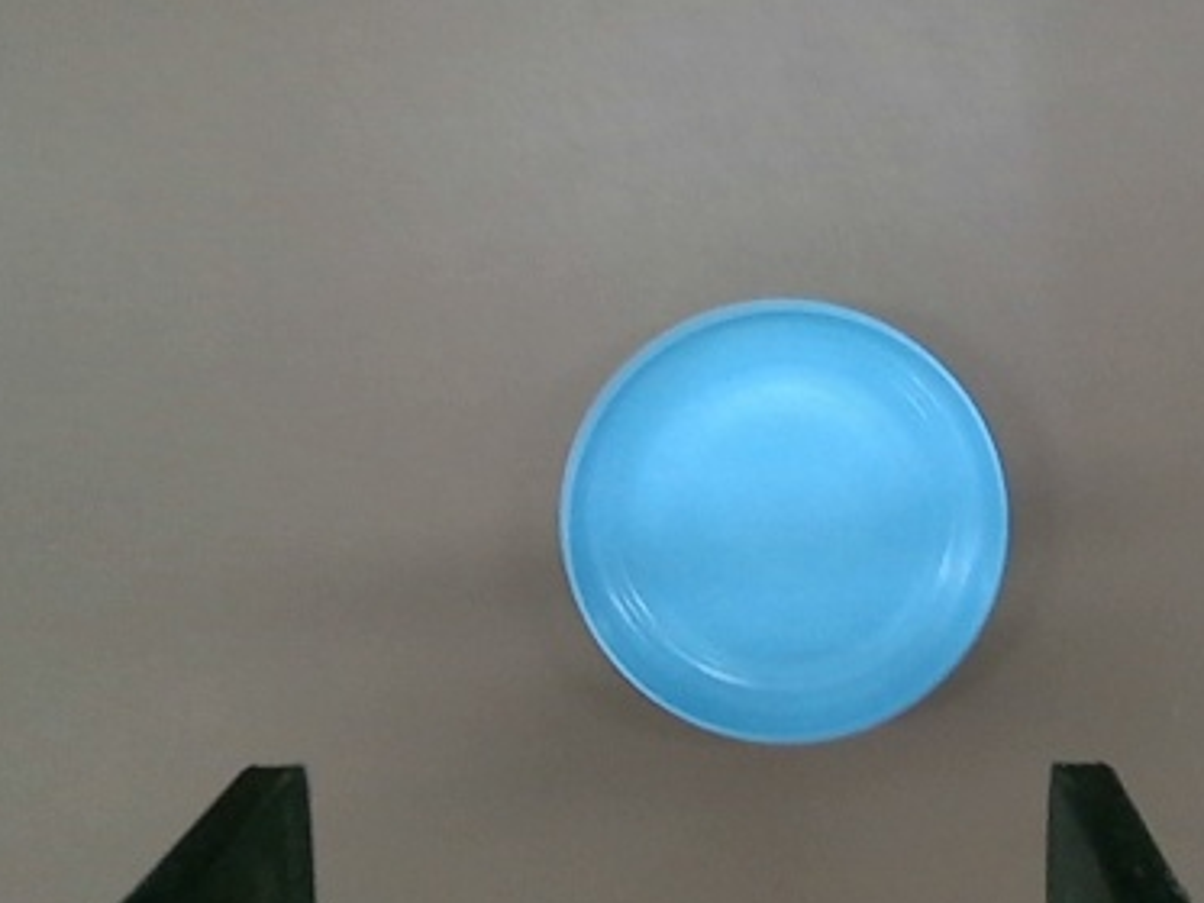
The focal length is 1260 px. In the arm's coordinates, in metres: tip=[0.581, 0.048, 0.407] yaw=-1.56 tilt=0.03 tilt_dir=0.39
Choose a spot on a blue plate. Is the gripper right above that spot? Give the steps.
Blue plate: at (785, 520)
Where the gripper would land: (751, 399)
Offset right in the picture ≈ 0.014 m
Offset up in the picture ≈ -0.056 m
Picture right, in the arm's axes = (cos(yaw), sin(yaw)) = (cos(-1.56), sin(-1.56)) = (0.011, -1.000)
Picture up, in the arm's axes = (-sin(yaw), cos(yaw)) = (1.000, 0.011)
Move = offset right * picture right + offset up * picture up = 0.014 * (0.011, -1.000) + (-0.056) * (1.000, 0.011) = (-0.056, -0.015) m
Target = tip + move = (0.581, 0.048) + (-0.056, -0.015) = (0.525, 0.033) m
Distance to move = sqrt((-0.056)^2 + (-0.015)^2) = 0.058 m
Lined up (within 0.02 m)? 0.058 >= 0.02, so no
